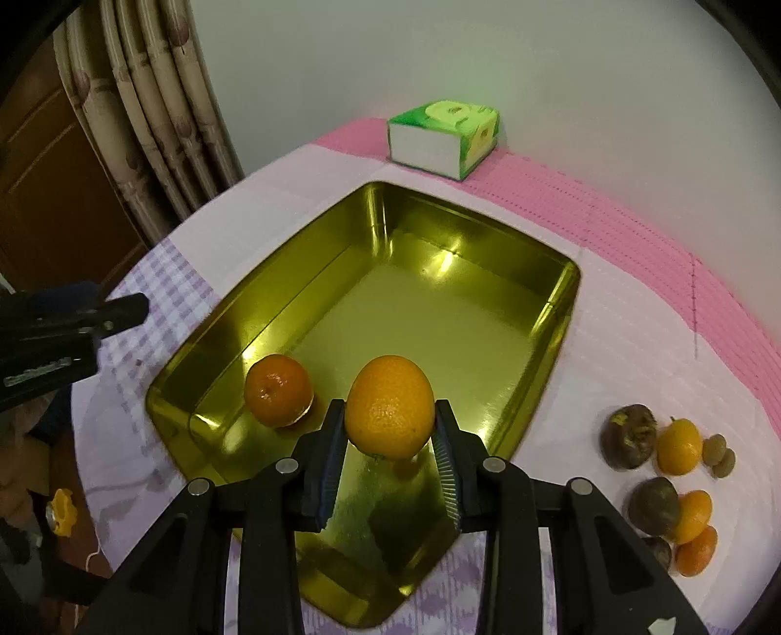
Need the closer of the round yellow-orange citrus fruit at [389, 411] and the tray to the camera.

the round yellow-orange citrus fruit

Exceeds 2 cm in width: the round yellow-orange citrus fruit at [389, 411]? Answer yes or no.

yes

